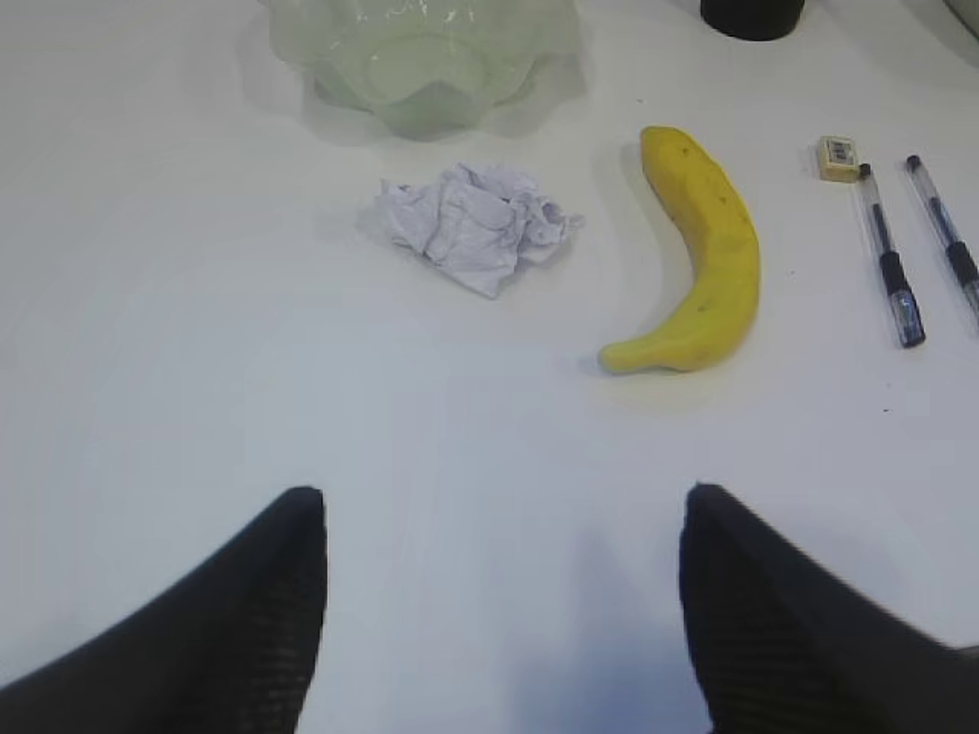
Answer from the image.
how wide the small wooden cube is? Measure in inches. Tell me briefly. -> Around 1.0 inches across.
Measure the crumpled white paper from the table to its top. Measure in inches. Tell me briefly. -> It's 1.8 inches tall.
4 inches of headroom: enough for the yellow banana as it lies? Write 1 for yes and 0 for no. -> 1
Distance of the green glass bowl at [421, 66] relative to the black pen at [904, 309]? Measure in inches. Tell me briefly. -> About 14.5 inches.
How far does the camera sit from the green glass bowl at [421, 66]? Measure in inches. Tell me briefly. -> About 22.2 inches from the camera.
